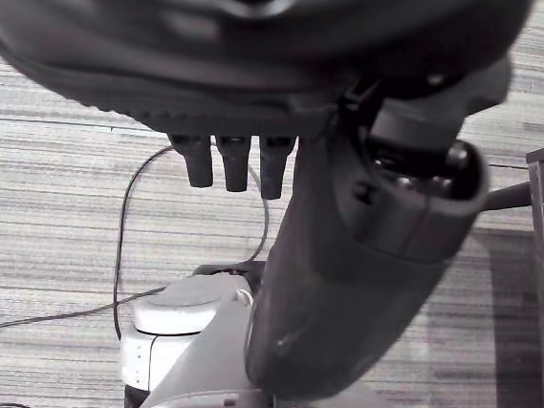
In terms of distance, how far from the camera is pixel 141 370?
230 mm

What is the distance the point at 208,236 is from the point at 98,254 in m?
0.204

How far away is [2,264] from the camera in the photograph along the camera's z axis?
518mm

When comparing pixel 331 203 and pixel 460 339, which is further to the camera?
pixel 460 339

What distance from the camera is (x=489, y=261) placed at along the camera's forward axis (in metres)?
0.676

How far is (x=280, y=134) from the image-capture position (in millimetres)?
65

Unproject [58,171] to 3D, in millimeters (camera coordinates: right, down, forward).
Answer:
(-407, -62, 550)

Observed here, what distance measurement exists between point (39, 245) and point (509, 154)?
104.4 centimetres

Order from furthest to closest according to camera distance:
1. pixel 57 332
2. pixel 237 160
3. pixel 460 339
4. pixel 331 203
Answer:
pixel 460 339 > pixel 57 332 > pixel 237 160 > pixel 331 203

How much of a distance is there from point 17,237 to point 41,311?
142 millimetres

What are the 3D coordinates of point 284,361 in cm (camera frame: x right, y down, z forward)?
(0.4, 4.8, 8.8)

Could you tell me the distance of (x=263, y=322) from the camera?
0.298ft

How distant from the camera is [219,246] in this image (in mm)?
572

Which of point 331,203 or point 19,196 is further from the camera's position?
point 19,196

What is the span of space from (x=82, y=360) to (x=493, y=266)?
0.872 m

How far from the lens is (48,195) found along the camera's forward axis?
1.777 feet

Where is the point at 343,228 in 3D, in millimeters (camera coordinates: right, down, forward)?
(15, 5, 60)

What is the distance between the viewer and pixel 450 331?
2.120 feet

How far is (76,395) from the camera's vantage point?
0.512 metres

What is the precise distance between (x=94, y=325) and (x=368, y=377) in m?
0.552

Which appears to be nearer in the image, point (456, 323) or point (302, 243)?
point (302, 243)

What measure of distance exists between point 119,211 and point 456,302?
739 millimetres

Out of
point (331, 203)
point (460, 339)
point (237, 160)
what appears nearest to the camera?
point (331, 203)
